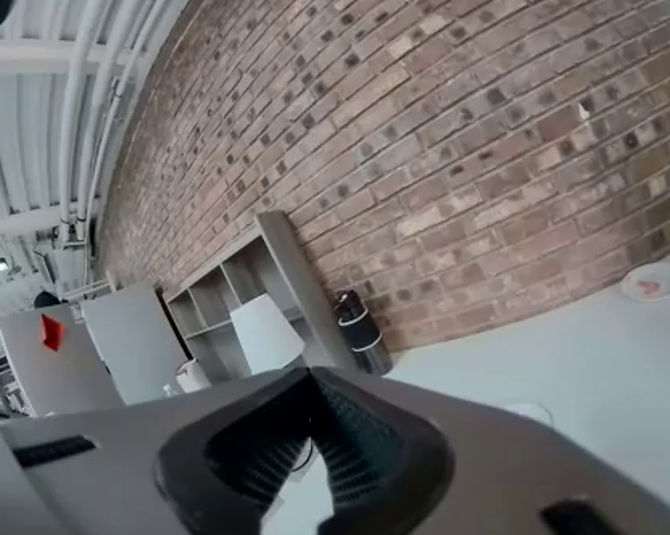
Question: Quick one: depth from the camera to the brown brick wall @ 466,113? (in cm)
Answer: 47.4 centimeters

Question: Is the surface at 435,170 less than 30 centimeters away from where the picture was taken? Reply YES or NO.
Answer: NO

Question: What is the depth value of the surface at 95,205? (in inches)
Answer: 72.7 inches

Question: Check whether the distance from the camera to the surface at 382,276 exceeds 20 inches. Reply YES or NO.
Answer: YES

